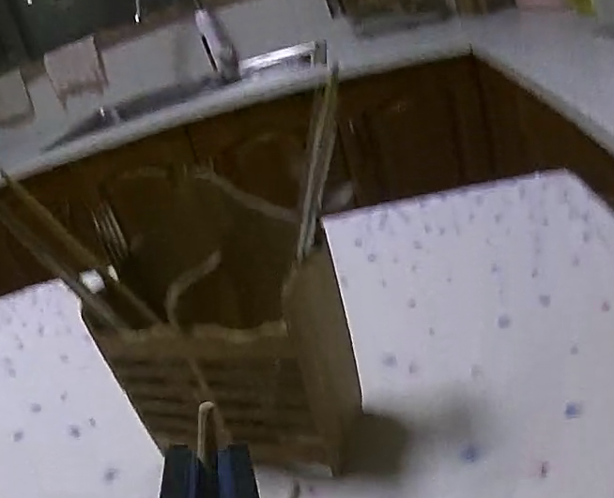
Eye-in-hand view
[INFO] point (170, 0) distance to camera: 176.0cm.
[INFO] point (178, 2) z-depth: 173.5cm.
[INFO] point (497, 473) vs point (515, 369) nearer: Point (497, 473).
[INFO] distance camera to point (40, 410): 47.9cm.
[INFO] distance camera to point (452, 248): 55.3cm.
